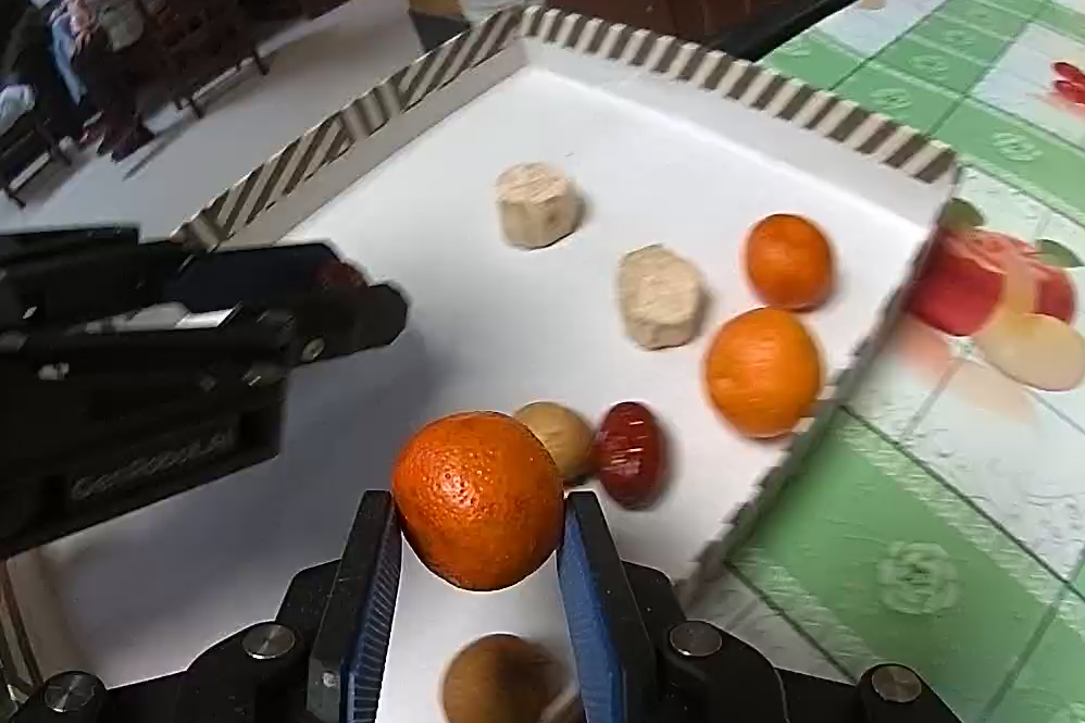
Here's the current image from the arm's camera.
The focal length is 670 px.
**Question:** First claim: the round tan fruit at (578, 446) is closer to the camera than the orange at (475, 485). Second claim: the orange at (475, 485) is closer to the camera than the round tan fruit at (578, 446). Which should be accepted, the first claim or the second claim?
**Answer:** The second claim.

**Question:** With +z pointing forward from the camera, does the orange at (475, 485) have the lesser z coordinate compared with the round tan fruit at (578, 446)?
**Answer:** Yes.

